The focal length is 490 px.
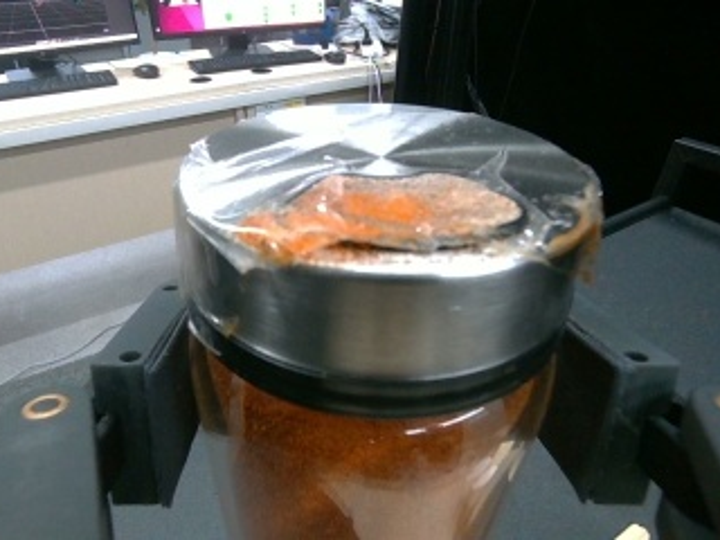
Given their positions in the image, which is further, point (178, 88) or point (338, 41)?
point (338, 41)

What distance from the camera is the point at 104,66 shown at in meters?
1.578

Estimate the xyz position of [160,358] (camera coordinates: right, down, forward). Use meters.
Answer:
(-0.029, 0.013, 0.069)

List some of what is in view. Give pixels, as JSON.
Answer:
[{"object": "steel lid", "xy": [381, 241]}]

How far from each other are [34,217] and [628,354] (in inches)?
60.82

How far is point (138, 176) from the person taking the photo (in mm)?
1404

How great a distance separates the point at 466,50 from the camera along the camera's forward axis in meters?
1.205

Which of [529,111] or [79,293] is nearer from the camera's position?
[529,111]

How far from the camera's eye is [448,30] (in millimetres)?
1164

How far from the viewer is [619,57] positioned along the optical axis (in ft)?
3.317

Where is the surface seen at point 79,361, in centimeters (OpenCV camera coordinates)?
(-89.1, 29.0, 146.9)

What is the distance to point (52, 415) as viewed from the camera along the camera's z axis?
0.193ft

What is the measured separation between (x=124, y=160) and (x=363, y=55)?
905 mm

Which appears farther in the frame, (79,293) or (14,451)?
(79,293)

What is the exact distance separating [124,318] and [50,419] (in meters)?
1.779

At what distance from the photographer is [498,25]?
118.1cm

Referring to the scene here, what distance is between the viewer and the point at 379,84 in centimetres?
167.5

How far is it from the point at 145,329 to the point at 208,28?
185.6 cm
